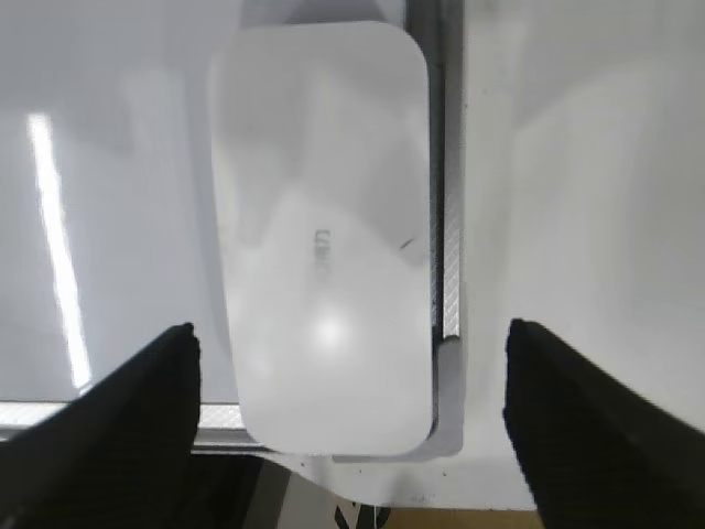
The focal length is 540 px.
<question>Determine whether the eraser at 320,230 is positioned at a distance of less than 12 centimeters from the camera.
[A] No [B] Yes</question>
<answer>A</answer>
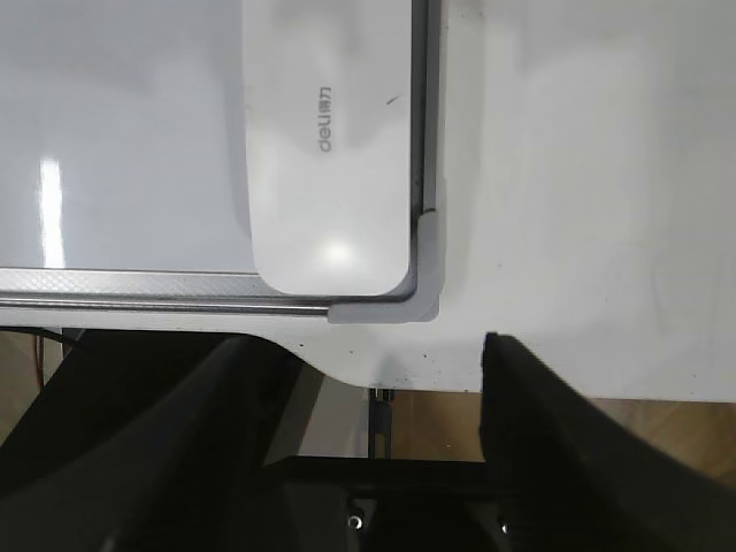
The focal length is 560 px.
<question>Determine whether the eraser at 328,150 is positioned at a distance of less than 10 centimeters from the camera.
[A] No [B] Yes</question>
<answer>A</answer>
